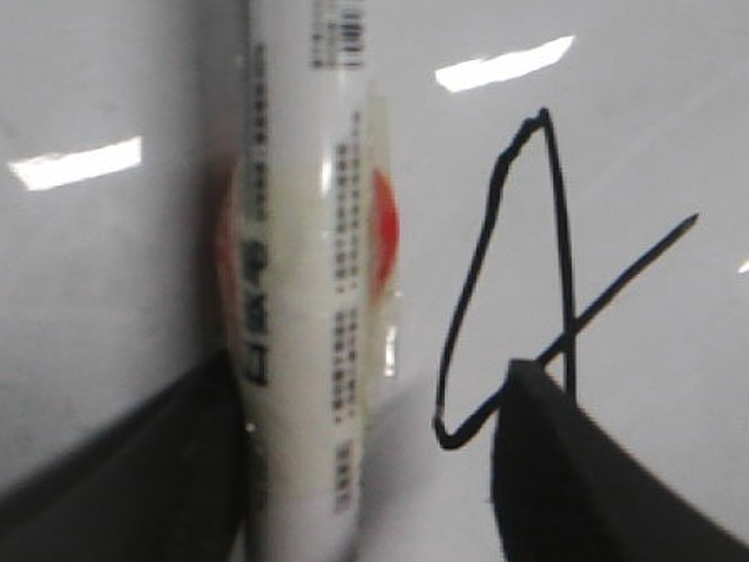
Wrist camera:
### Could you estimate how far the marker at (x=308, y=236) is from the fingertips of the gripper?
3.9 cm.

